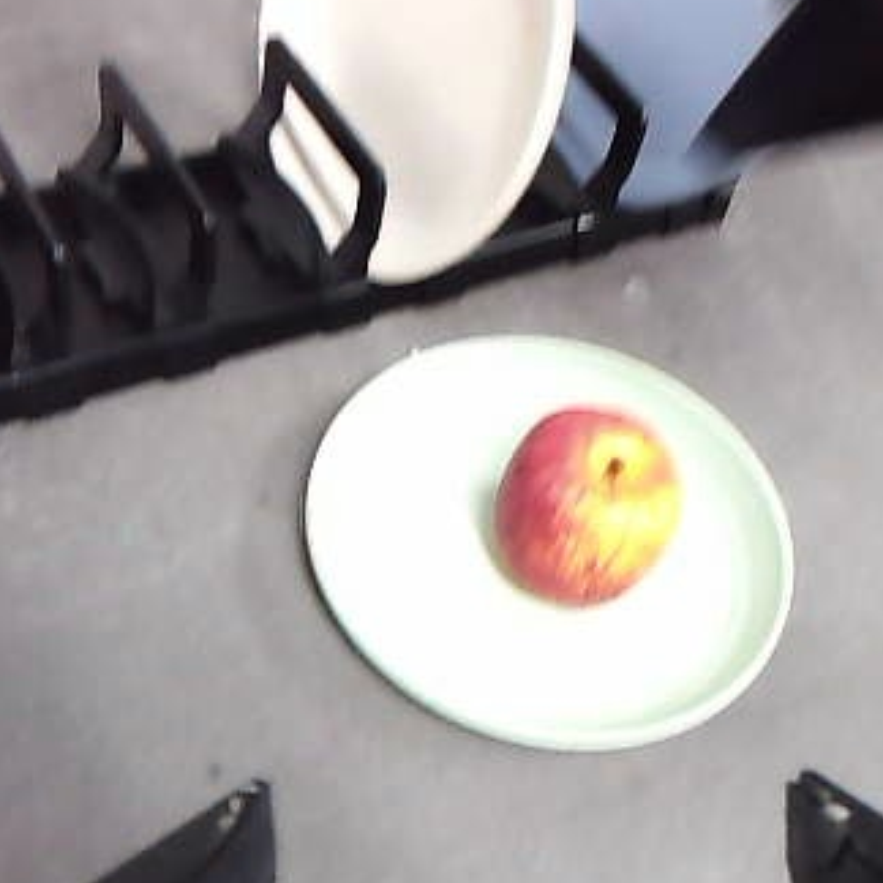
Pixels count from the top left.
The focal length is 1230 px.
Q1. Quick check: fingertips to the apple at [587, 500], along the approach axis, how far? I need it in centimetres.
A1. About 32.5 centimetres along the axis.

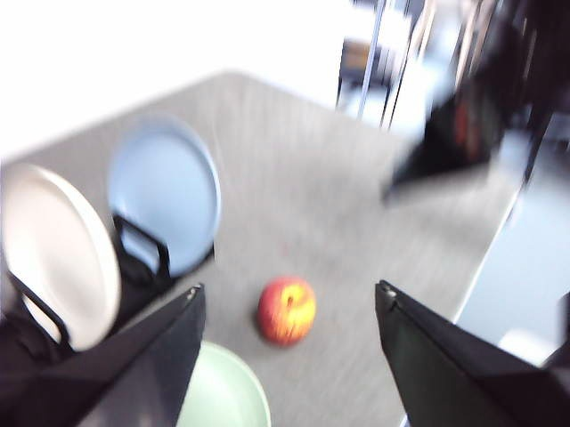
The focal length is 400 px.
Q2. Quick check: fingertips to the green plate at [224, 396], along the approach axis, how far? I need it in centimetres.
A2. About 23.6 centimetres along the axis.

